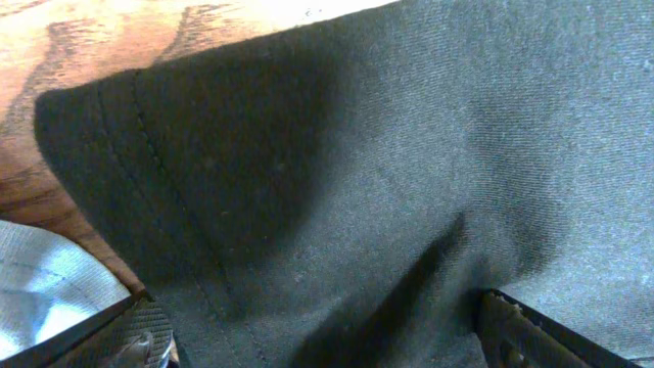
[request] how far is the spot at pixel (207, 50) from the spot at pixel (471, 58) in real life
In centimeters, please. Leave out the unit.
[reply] 6.3
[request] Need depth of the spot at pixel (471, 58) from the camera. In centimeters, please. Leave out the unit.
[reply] 7.8
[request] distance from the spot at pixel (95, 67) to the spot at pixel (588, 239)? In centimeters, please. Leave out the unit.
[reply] 13.6
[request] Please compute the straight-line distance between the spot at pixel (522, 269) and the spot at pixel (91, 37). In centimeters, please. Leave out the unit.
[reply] 12.7
